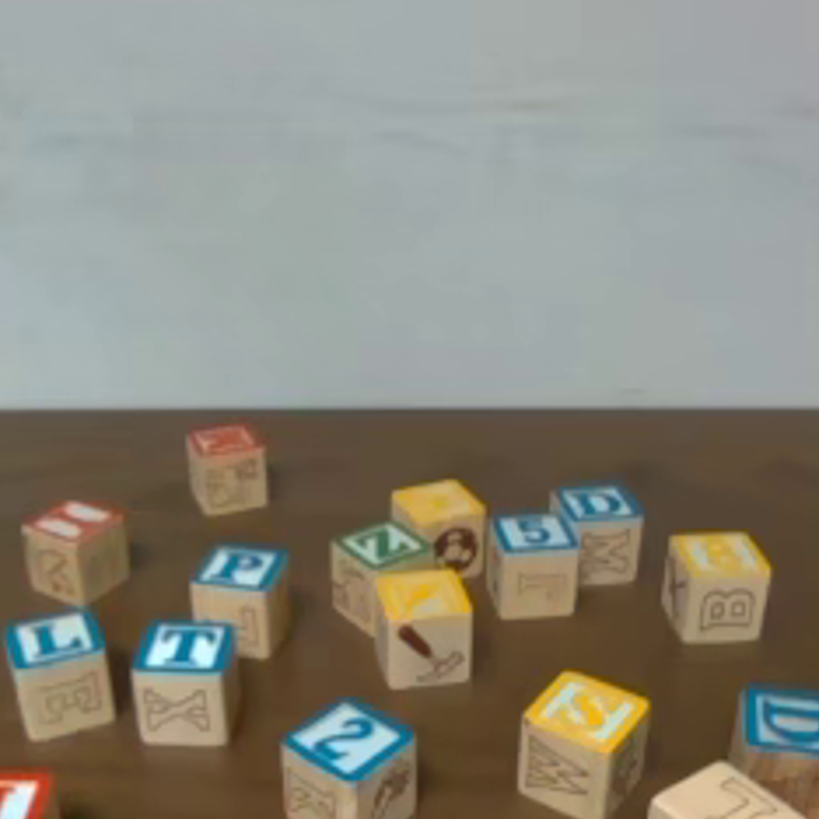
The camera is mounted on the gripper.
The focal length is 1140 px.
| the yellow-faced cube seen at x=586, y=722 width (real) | 3.8 cm |
